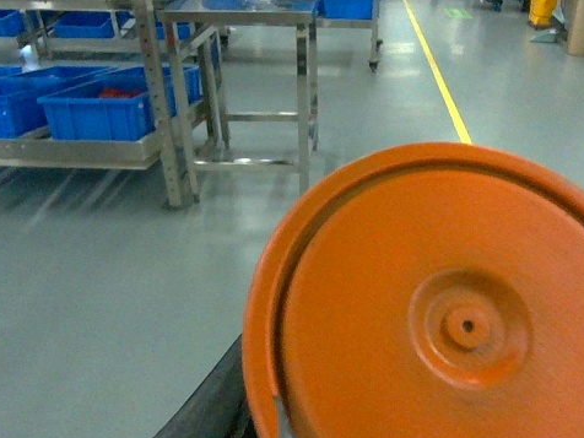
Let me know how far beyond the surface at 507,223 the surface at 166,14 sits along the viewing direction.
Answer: Approx. 165.2 cm
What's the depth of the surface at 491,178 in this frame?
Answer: Approx. 6.7 cm
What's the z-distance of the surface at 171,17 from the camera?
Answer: Approx. 172.5 cm
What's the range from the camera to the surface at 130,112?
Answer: Approx. 178.2 cm
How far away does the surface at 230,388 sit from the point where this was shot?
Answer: Approx. 7.4 cm
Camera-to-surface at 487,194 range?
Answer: Approx. 6.8 cm
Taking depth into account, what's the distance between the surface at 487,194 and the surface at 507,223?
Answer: Approx. 0.5 cm
